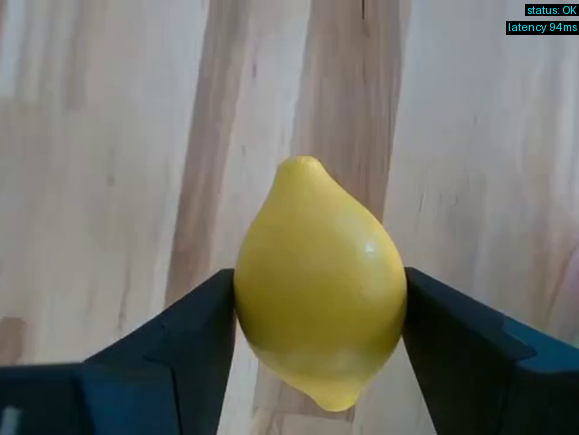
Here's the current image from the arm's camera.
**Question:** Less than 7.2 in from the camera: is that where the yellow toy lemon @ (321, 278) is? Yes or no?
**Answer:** yes

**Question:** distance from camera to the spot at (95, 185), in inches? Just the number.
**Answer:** 6.5

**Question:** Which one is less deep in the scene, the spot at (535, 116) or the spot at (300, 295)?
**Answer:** spot at (300, 295)

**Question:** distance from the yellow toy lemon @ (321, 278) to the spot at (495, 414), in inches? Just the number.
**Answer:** 1.6

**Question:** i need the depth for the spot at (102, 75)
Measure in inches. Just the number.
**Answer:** 6.6

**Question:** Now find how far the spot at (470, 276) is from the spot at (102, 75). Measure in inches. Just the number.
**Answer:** 7.1

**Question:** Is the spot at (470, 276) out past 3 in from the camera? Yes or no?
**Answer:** yes

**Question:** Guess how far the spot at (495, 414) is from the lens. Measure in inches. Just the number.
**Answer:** 2.5

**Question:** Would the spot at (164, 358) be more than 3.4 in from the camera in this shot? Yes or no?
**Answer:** no

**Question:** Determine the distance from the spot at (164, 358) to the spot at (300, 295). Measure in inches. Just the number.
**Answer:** 1.4

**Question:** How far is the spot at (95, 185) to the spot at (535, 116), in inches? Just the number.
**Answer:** 7.7

